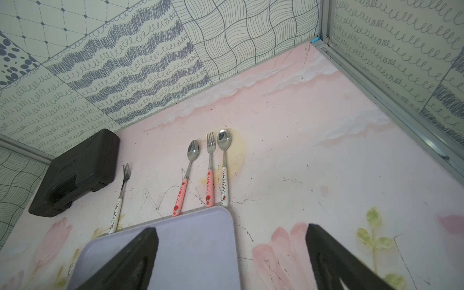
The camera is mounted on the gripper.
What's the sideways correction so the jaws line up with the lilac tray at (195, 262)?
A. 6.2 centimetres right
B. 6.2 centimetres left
B
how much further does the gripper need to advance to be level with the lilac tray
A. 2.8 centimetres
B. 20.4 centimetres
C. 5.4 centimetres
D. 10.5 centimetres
D
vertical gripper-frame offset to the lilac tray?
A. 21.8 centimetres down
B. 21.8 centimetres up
A
